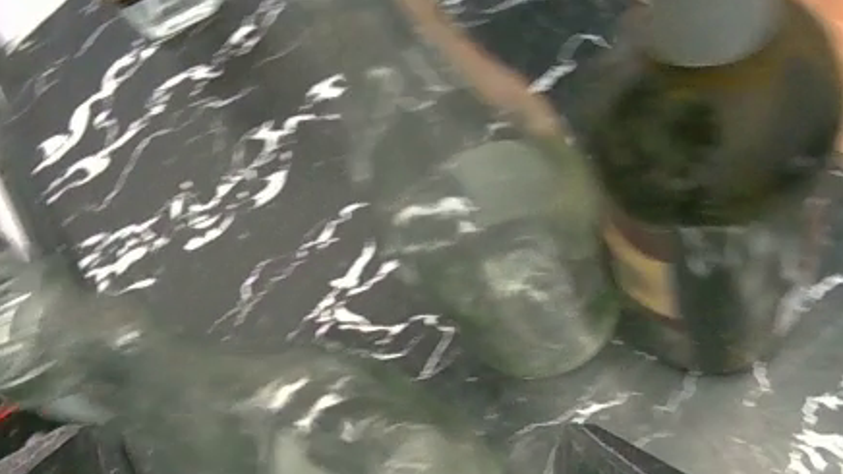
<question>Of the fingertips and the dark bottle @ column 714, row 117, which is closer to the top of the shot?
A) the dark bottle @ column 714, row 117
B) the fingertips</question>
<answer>A</answer>
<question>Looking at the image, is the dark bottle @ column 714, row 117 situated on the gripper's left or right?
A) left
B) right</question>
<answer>B</answer>
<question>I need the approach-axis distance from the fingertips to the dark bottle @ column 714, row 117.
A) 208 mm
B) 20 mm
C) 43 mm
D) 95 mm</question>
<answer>D</answer>
